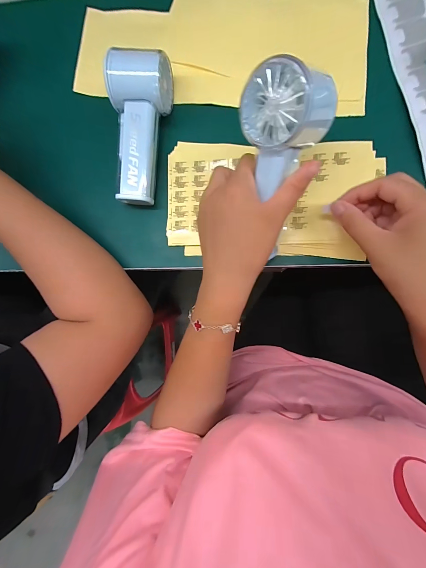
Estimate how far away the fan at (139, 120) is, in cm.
28.2
